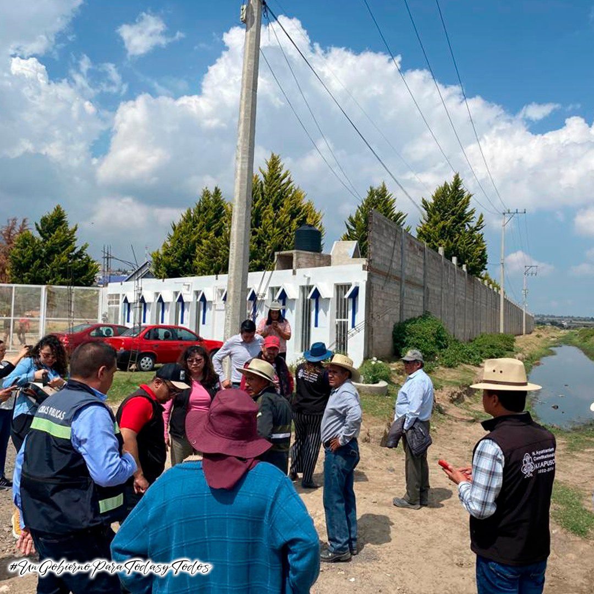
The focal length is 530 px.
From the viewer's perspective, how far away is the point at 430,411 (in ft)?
20.0

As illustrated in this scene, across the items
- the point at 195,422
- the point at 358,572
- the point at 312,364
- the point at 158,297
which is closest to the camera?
the point at 195,422

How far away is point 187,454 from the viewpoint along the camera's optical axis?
4934 mm

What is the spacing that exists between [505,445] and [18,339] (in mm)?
21829

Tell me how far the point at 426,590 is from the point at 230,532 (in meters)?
3.23

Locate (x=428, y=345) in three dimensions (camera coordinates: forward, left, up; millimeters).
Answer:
(18500, -4628, -1691)

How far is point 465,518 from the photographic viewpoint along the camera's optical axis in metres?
5.91

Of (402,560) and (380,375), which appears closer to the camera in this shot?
(402,560)

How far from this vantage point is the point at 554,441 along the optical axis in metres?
2.88

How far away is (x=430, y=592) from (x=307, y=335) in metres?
13.4

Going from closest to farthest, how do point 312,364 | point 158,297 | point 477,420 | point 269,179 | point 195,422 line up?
point 195,422 < point 312,364 < point 477,420 < point 158,297 < point 269,179

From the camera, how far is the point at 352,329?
16156mm

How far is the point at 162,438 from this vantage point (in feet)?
12.5

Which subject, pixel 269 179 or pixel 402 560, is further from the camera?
pixel 269 179

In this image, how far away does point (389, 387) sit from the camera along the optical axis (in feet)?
44.4

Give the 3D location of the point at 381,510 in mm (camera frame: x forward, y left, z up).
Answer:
(5980, -959, -2427)

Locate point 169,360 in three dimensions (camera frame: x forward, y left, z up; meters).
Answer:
(17.11, 4.15, -2.06)

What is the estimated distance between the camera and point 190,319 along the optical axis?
23609mm

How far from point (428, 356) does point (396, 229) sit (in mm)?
4742

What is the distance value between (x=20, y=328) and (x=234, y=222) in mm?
16331

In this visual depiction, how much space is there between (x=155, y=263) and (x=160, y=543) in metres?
41.6

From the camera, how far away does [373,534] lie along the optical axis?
17.5 feet

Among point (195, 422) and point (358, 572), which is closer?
point (195, 422)
